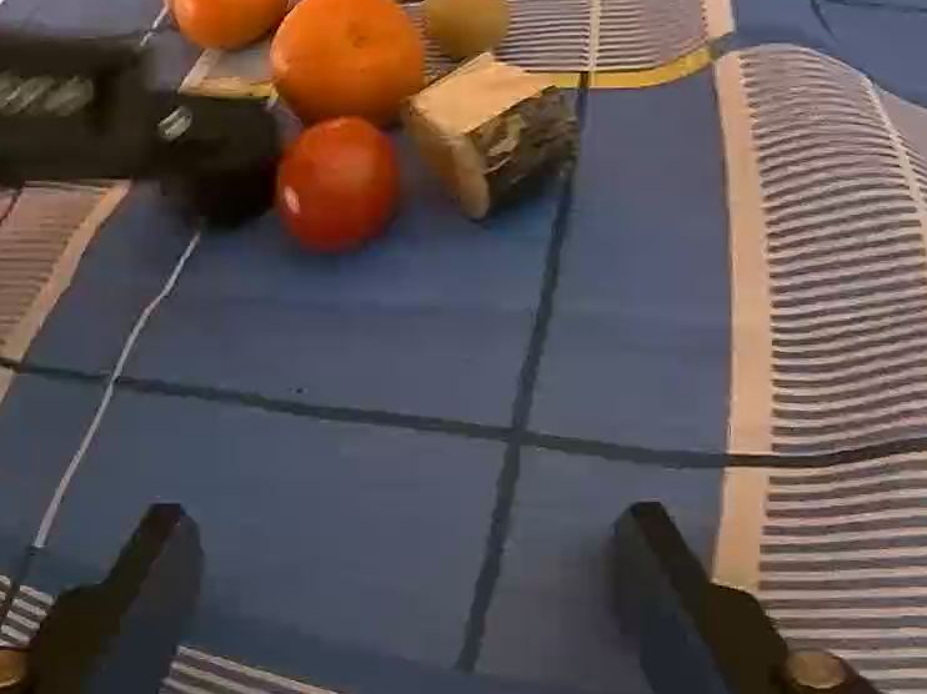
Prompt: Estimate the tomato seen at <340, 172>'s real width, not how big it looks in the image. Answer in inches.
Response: The tomato seen at <340, 172>: about 1.1 inches.

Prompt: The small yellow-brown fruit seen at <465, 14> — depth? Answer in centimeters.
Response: Looks like 20.3 centimeters.

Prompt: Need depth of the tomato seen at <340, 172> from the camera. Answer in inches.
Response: Close to 6.4 inches.

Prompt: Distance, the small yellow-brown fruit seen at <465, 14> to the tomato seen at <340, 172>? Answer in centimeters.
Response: Roughly 7.3 centimeters.

